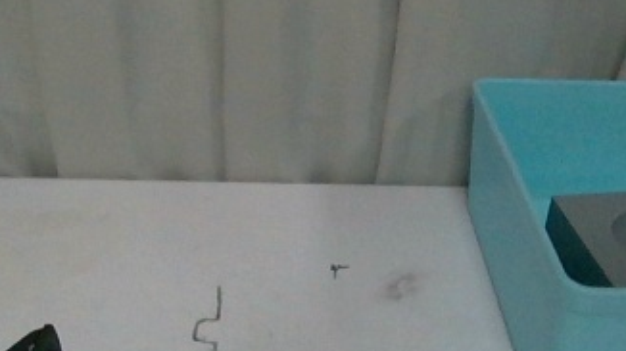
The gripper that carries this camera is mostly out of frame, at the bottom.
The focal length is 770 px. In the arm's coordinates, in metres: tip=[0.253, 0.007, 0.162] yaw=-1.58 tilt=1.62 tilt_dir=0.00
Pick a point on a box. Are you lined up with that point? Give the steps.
Box: at (607, 338)
Spot straight below the gripper: below the picture
Offset right in the picture ≈ 0.149 m
Offset up in the picture ≈ 0.208 m
Picture right, in the arm's axes = (cos(yaw), sin(yaw)) = (cos(-1.58), sin(-1.58)) = (-0.009, -1.000)
Picture up, in the arm's axes = (-sin(yaw), cos(yaw)) = (1.000, -0.009)
Move = offset right × picture right + offset up × picture up = 0.149 × (-0.009, -1.000) + 0.208 × (1.000, -0.009) = (0.207, -0.151) m
New position = tip + move = (0.253, 0.007) + (0.207, -0.151) = (0.460, -0.144) m
Length of the move = √(0.207² + (-0.151)²) = 0.256 m
Lined up (within 0.02 m)? 0.256 ≥ 0.02, so no
